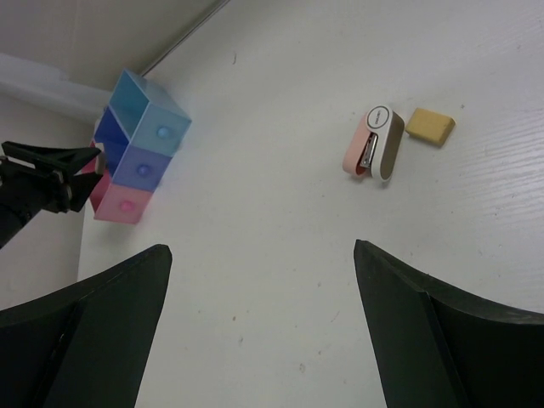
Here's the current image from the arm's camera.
Prompt: So how far away from us is the spot at pixel column 31, row 25 in this picture?
Options: 65.2 centimeters | 43.1 centimeters
Response: 65.2 centimeters

Prompt: How far is the spot at pixel column 478, row 107 from the spot at pixel column 488, row 178?
Options: 3.4 centimeters | 5.8 centimeters | 1.2 centimeters | 2.0 centimeters
Response: 5.8 centimeters

Prompt: What's the depth of the spot at pixel column 478, row 107 in this frame?
Options: 124.0 centimeters | 26.4 centimeters | 12.2 centimeters | 57.2 centimeters
Response: 26.4 centimeters

